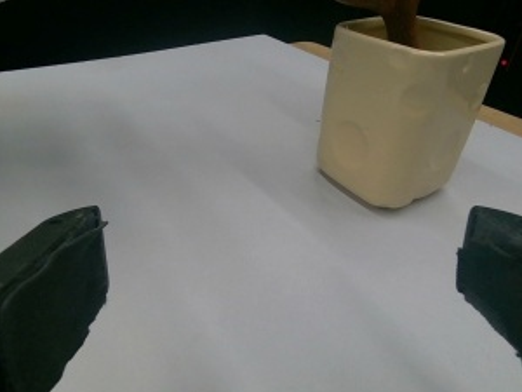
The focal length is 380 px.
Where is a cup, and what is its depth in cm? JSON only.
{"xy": [404, 108], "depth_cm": 21.4}
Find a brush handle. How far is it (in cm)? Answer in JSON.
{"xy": [402, 13], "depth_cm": 23.1}
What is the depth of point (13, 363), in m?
0.060
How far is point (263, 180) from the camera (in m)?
0.293
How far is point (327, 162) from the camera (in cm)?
28.0
